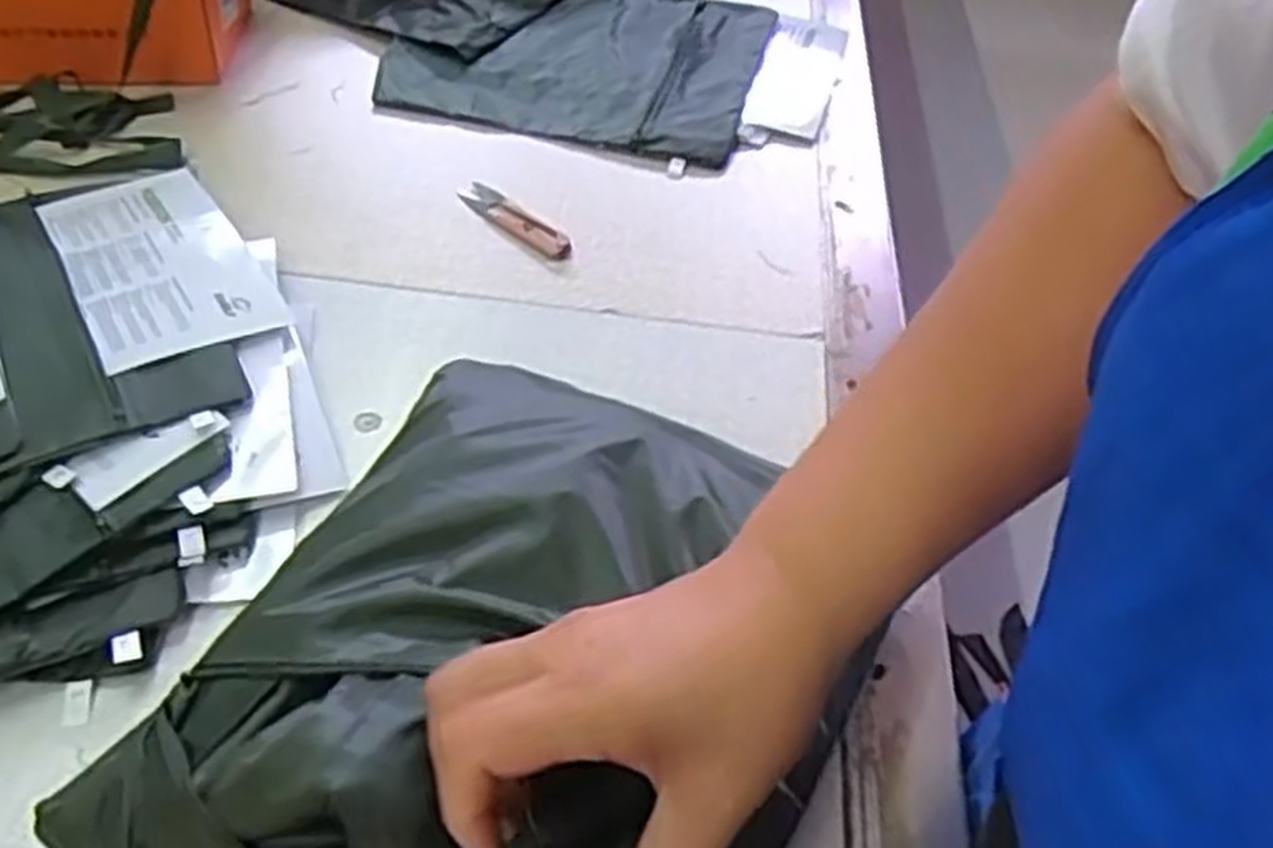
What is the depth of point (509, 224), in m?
0.70
